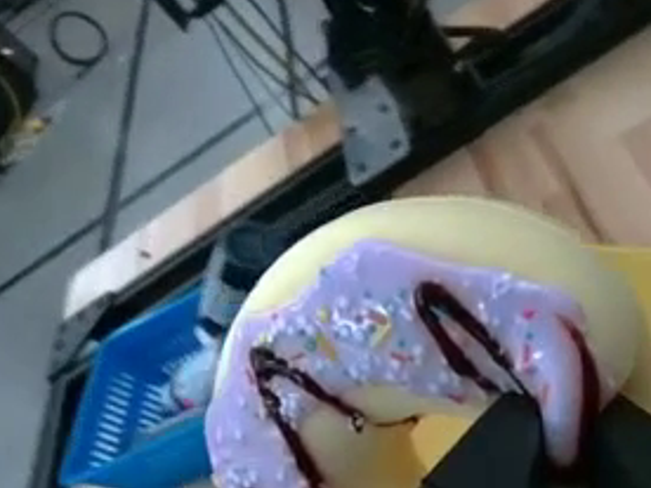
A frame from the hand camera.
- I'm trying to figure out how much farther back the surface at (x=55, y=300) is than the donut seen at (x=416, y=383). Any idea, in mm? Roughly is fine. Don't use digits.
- Two thousand nine hundred forty millimetres
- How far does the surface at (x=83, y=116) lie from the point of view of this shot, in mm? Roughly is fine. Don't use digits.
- Four thousand two hundred forty-two millimetres
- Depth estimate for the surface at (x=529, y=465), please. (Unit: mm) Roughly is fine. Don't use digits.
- Seventy-six millimetres
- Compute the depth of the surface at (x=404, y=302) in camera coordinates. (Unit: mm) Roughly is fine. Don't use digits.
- One hundred six millimetres
